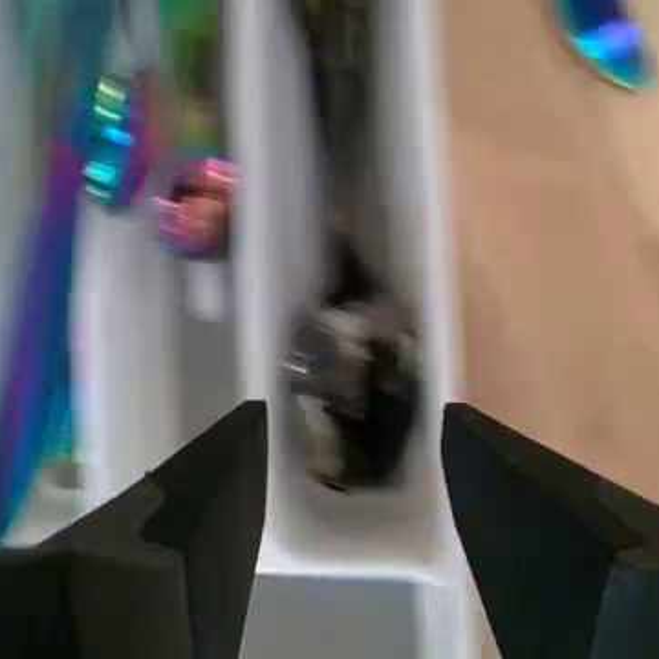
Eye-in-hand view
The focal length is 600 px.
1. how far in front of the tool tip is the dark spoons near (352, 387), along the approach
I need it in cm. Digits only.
7.6
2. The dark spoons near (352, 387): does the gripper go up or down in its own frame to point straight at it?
down
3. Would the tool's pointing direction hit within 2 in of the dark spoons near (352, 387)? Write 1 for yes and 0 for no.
1
